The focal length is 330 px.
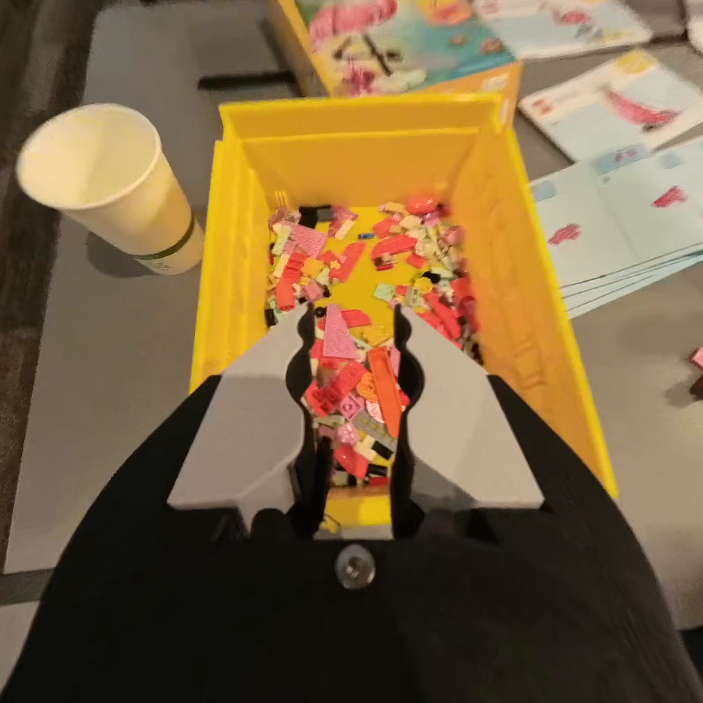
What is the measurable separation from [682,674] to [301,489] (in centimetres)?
6.4

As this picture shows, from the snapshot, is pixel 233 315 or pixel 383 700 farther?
pixel 233 315

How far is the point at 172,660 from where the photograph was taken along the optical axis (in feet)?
0.141

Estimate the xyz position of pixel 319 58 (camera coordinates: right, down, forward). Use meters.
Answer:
(-0.031, -0.282, 0.311)

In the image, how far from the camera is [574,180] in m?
0.324

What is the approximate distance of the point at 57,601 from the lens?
0.170ft

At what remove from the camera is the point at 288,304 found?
0.930ft

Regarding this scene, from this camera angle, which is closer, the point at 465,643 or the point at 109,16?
the point at 465,643

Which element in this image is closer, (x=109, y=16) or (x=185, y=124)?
(x=185, y=124)

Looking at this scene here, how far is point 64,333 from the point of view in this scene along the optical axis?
300 millimetres

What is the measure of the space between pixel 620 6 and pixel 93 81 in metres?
0.685

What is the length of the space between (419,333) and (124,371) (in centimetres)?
28.1

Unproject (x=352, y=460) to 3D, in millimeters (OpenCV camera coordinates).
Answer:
(2, 82, 251)

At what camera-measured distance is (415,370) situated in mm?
100

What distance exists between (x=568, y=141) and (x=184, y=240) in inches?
16.12

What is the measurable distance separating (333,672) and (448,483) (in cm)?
3.6

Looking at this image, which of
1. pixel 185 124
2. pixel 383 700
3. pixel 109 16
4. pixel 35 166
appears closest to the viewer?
pixel 383 700

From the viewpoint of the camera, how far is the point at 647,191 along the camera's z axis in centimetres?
29.9

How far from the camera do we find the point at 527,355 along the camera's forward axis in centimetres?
21.5

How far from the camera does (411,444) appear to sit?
0.074m

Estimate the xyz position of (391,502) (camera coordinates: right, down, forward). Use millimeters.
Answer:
(26, 94, 208)

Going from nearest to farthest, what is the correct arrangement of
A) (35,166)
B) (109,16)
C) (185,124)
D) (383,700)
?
(383,700) < (35,166) < (185,124) < (109,16)

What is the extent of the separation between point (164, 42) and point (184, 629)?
1.995ft
